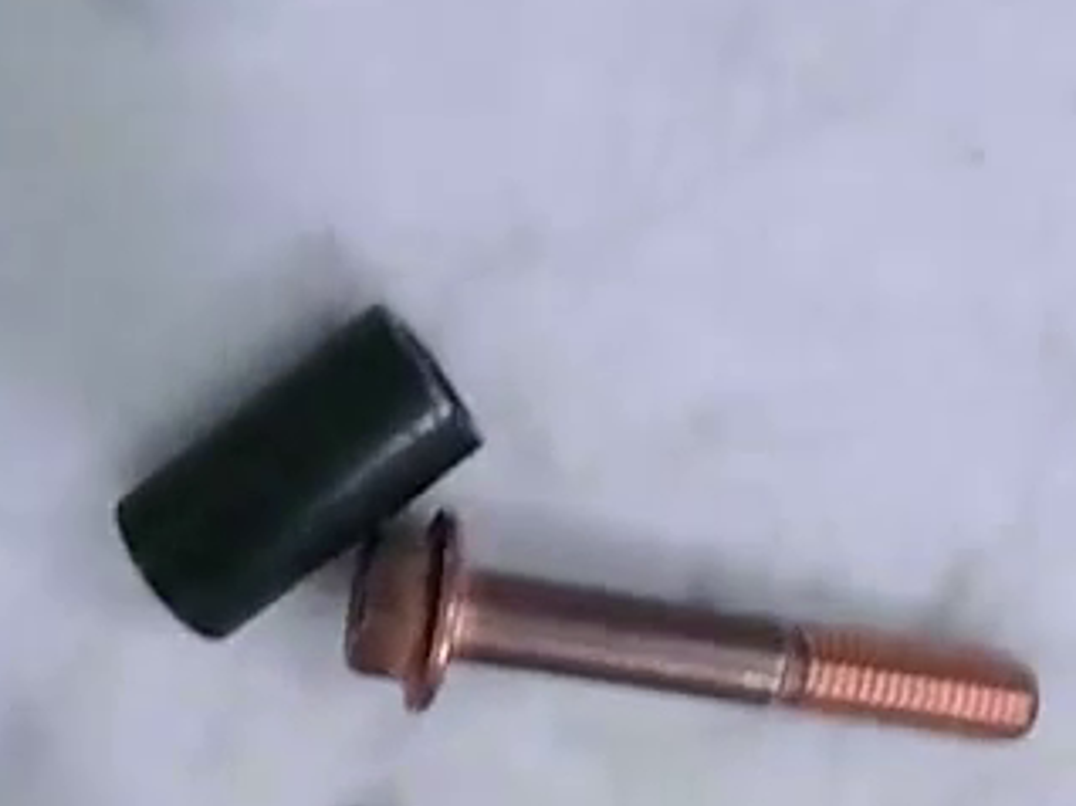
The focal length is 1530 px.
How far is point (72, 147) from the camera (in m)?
0.135
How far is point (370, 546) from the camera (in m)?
0.146
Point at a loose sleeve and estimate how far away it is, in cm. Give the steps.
Position in the image: (296, 469)
Edge pixels: (149, 586), (441, 367)
Size in pixels = √((441 - 149)² + (586 - 367)²) = 365 px
Physical size ≈ 3.3 cm
Depth = focal length · physical size / size in pixels = 1530 · 3.3 / 365 = 13.8 cm
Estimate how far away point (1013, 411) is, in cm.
14.7
